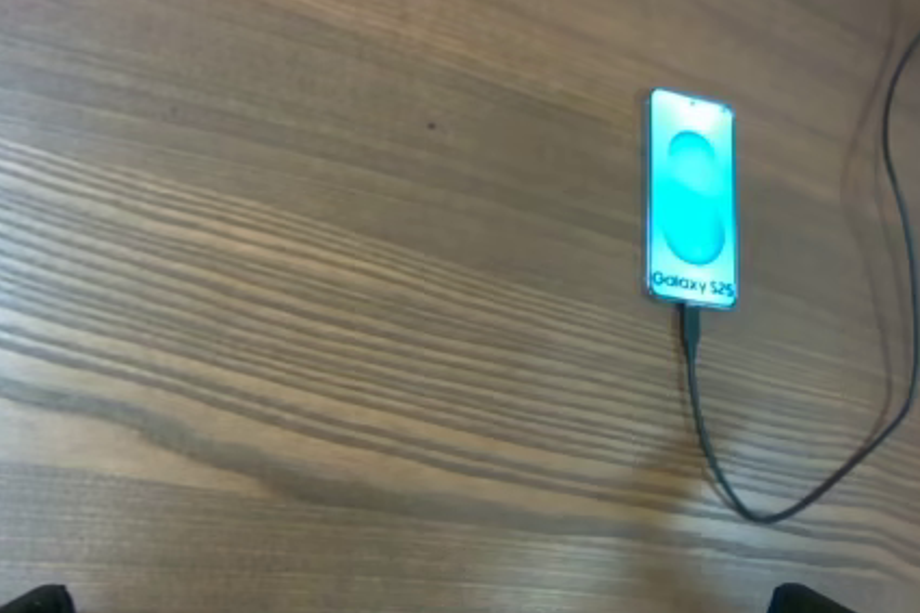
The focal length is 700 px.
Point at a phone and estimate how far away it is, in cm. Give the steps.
Pixel: (691, 157)
Edges: (692, 98), (692, 304)
Size in the image = 304 - 98 = 206 px
Real size: about 14.2 cm
Depth = focal length * real size / size in the image = 700 * 14.2 / 206 = 48.3 cm
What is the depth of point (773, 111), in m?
0.508
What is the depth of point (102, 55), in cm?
35.6
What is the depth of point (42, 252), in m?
0.335
